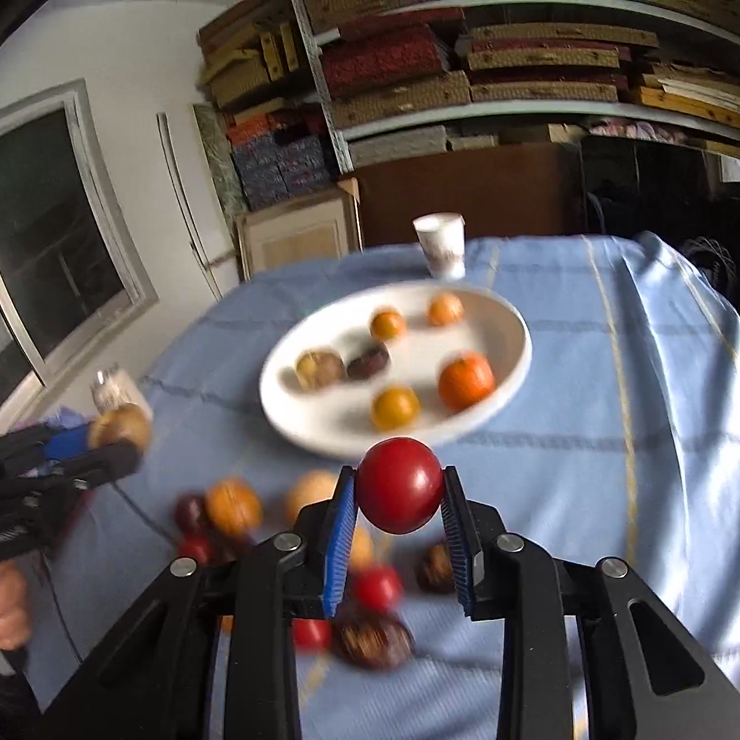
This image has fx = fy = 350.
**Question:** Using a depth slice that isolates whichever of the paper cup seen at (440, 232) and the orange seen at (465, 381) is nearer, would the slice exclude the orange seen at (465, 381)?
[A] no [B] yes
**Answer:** A

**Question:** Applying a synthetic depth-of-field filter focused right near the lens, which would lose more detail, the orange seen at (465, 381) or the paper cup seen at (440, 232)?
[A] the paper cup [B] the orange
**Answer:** A

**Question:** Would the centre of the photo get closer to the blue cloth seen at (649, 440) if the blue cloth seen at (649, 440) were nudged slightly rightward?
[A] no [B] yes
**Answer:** A

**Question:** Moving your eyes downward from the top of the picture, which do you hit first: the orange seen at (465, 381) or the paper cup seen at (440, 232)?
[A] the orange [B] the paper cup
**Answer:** B

